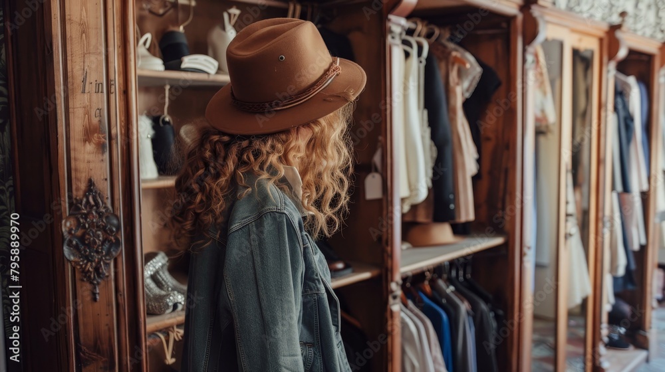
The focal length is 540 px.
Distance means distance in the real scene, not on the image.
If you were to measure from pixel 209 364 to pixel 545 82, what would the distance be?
1981mm

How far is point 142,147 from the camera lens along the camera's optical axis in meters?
1.52

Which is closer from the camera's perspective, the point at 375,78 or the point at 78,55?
the point at 78,55

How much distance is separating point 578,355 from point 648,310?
0.86 m

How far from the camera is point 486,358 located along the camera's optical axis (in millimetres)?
2188

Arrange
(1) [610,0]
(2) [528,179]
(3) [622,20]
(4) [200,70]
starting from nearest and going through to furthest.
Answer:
(4) [200,70], (2) [528,179], (3) [622,20], (1) [610,0]

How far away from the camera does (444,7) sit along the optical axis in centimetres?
204

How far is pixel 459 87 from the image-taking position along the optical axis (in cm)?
214

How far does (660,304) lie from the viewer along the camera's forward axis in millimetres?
4285

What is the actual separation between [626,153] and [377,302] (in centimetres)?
201

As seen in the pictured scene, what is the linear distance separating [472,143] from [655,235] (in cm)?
189

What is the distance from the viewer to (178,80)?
5.02 ft

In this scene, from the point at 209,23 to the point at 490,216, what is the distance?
1.37 metres

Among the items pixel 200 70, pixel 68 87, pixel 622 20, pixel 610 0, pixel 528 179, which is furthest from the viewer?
pixel 610 0

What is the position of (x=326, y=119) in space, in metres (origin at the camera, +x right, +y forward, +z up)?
(-0.01, 1.17, 0.14)

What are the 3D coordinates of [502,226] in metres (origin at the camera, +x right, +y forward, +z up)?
(0.72, 2.30, -0.17)

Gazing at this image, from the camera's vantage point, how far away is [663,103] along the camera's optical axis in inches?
142

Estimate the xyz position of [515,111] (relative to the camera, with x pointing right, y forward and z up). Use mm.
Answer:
(740, 2201, 302)

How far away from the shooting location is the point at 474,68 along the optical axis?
6.97ft

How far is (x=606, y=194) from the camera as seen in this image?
9.16 feet

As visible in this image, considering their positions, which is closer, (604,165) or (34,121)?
(34,121)

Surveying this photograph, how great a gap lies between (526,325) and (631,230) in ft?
4.39

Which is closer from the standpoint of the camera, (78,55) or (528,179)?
(78,55)
